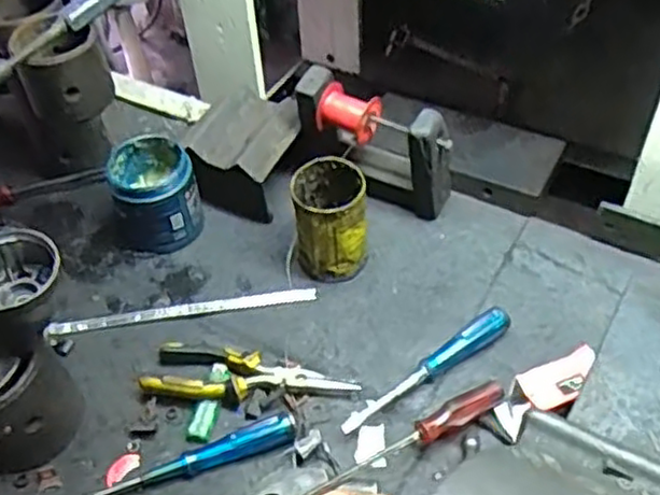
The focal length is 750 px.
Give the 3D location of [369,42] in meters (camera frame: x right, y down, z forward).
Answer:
(0.084, -0.434, 1.601)

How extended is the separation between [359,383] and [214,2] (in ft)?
1.940

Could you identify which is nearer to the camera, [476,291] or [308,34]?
[476,291]

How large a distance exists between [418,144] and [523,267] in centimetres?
18.1

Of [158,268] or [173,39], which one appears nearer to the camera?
[158,268]

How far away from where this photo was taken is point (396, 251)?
83.4cm

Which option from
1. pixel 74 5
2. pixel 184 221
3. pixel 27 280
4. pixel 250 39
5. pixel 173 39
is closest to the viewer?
pixel 27 280

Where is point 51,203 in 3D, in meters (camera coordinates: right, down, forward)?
(-0.347, -0.054, 0.922)

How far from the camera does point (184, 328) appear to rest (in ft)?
2.602

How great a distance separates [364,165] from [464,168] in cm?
29.1

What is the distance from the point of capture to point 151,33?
2486mm

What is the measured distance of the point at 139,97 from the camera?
1.006 metres

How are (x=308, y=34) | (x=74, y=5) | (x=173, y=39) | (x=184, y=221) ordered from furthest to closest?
(x=173, y=39)
(x=308, y=34)
(x=184, y=221)
(x=74, y=5)

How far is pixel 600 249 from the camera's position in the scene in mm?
817

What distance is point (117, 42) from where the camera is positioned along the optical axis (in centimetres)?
232.8

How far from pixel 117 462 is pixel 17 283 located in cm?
19.1

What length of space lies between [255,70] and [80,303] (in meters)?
0.473

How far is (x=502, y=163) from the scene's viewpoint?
3.719ft

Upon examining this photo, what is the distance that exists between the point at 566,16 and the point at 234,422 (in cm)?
78.5

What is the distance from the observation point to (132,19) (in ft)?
7.481

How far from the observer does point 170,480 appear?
0.674 meters

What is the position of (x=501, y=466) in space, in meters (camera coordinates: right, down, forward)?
(0.093, 0.120, 0.417)

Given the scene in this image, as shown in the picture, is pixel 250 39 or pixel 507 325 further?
pixel 250 39
